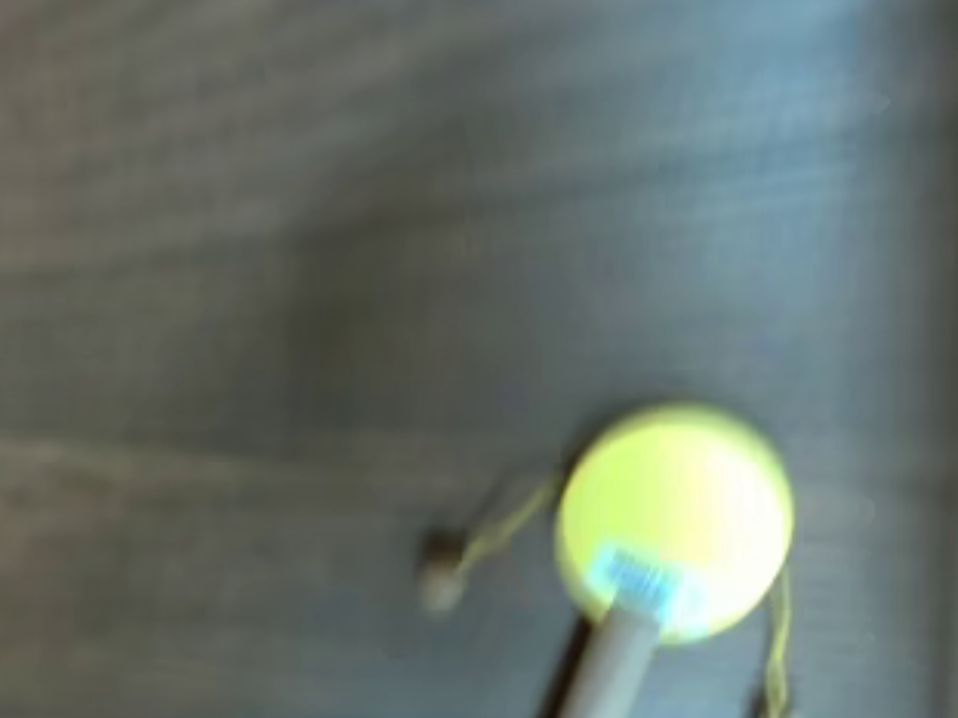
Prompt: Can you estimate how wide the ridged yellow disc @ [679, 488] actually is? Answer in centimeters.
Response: 4.9 cm, roughly.

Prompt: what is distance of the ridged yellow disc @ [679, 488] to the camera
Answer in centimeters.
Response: It's roughly 21.7 cm from the lens.

